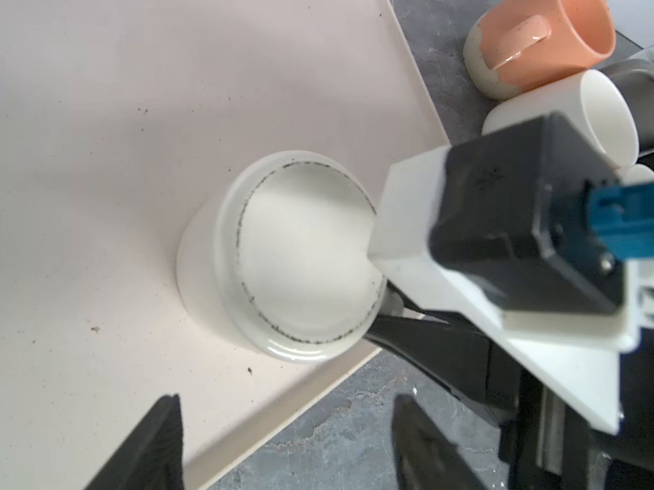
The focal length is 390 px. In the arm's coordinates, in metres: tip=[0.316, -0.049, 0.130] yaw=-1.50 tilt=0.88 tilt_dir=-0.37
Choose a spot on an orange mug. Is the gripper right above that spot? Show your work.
Orange mug: at (545, 34)
Where the gripper would land: (173, 366)
Error right in the image ≈ 0.248 m
Error up in the image ≈ 0.219 m
Image right, in the arm's axes = (cos(yaw), sin(yaw)) = (cos(-1.50), sin(-1.50)) = (0.071, -0.997)
Image up, in the arm's axes = (-sin(yaw), cos(yaw)) = (0.997, 0.071)
Move = error right × image right + error up × image up = 0.248 × (0.071, -0.997) + 0.219 × (0.997, 0.071) = (0.236, -0.232) m
Goal = tip + move = (0.316, -0.049) + (0.236, -0.232) = (0.552, -0.281) m
Length of the move = √(0.236² + (-0.232)²) = 0.331 m
Lined up (within 0.02 m)? 0.331 ≥ 0.02, so no
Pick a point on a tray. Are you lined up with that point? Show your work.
Tray: at (2, 113)
Where the gripper would land: (173, 366)
Error right in the image ≈ -0.093 m
Error up in the image ≈ 0.113 m
Image right, in the arm's axes = (cos(yaw), sin(yaw)) = (cos(-1.50), sin(-1.50)) = (0.071, -0.997)
Image up, in the arm's axes = (-sin(yaw), cos(yaw)) = (0.997, 0.071)
Move = error right × image right + error up × image up = -0.093 × (0.071, -0.997) + 0.113 × (0.997, 0.071) = (0.106, 0.101) m
Goal = tip + move = (0.316, -0.049) + (0.106, 0.101) = (0.422, 0.052) m
Length of the move = √(0.106² + 0.101²) = 0.146 m
Lined up (within 0.02 m)? 0.146 ≥ 0.02, so no
